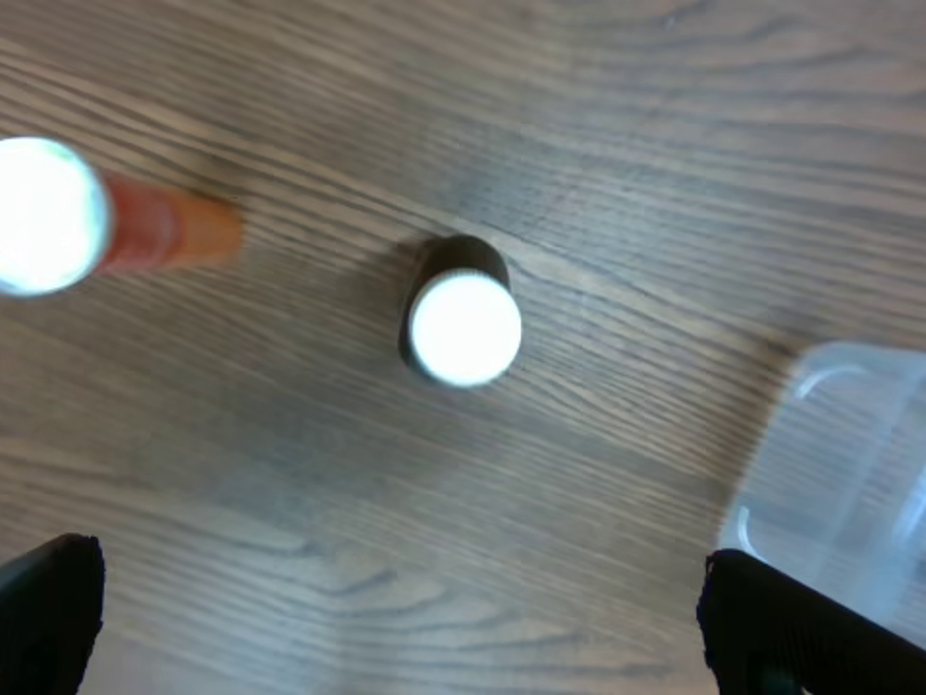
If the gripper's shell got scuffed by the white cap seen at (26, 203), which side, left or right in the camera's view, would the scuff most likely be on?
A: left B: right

A

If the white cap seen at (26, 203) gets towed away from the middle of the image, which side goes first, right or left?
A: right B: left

B

